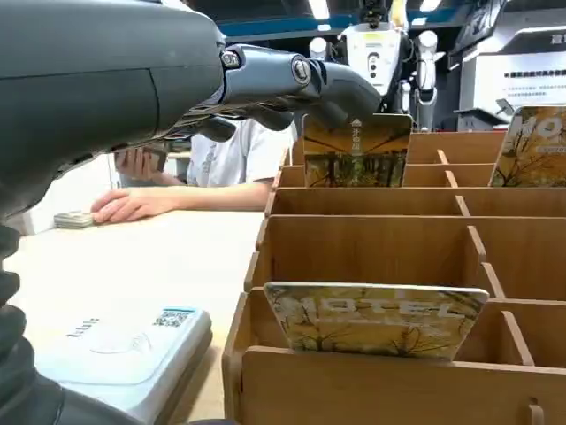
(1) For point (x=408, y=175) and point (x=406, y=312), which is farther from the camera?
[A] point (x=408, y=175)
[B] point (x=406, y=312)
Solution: A
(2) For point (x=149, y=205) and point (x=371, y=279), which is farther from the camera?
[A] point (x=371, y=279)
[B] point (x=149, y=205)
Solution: B
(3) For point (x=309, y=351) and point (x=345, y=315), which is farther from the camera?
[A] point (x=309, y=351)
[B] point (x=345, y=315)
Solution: A
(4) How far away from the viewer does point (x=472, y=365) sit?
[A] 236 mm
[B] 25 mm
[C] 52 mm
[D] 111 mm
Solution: D
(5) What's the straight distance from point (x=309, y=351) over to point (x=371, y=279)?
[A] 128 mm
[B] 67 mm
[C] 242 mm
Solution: B
